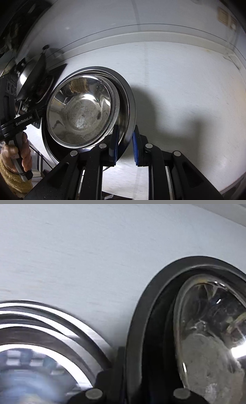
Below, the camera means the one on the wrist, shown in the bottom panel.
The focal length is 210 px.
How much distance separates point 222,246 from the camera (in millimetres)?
393

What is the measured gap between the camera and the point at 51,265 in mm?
244

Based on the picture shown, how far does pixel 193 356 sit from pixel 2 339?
16.7cm

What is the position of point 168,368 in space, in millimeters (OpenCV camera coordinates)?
(22, 32, 99)

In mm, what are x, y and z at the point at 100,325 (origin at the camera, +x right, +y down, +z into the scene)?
(-24, 23, 228)

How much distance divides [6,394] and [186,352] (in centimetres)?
16.0

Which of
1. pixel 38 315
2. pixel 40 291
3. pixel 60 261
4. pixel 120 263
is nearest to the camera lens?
pixel 38 315

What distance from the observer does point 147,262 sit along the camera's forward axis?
0.297 m

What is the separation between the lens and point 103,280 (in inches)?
10.16

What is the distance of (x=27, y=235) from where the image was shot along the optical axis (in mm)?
251

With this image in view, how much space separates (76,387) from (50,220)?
22.3 centimetres

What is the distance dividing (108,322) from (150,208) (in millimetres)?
248

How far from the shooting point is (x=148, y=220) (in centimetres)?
34.6

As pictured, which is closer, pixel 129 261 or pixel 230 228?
pixel 129 261

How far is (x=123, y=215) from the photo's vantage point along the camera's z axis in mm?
331

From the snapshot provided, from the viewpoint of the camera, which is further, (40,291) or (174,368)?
(40,291)

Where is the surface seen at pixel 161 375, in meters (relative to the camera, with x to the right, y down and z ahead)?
(0.017, 0.033, 0.092)

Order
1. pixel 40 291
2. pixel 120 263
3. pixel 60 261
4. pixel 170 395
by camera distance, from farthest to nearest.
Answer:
pixel 120 263 → pixel 60 261 → pixel 40 291 → pixel 170 395

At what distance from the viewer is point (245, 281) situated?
16.5 centimetres

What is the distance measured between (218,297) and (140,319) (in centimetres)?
8.7

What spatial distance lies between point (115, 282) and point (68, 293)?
0.200 ft

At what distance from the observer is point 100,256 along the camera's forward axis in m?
0.273

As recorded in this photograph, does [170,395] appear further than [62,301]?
No
